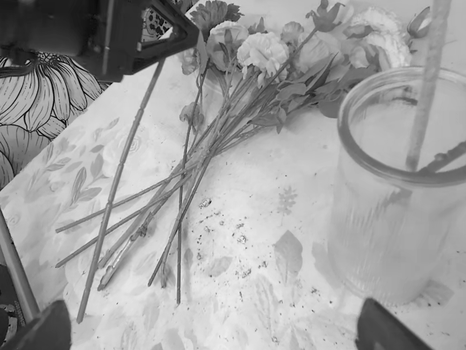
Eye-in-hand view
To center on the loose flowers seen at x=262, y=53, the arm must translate right.
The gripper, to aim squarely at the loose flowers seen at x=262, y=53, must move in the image up.
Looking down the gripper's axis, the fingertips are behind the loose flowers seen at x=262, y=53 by 14.3 inches.
